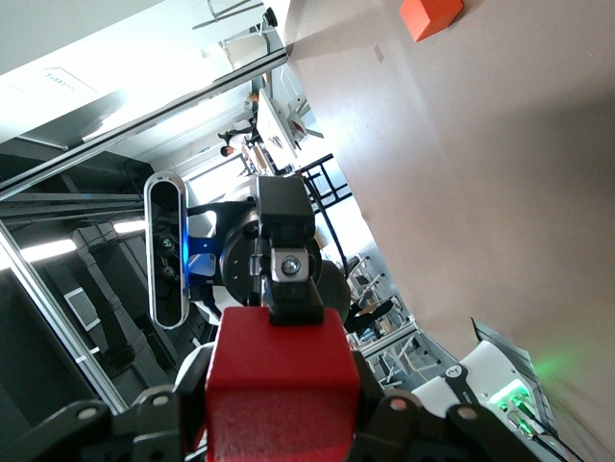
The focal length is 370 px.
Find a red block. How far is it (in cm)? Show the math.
Location: (282, 385)
Edges: (207, 384), (358, 384)
Size in pixels = 358 − 207 = 151 px
Physical size ≈ 4.8 cm
Depth = focal length × physical size / size in pixels = 370 × 4.8 / 151 = 11.8 cm
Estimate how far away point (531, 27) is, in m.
0.380
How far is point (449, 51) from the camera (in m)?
0.517
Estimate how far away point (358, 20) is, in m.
0.720
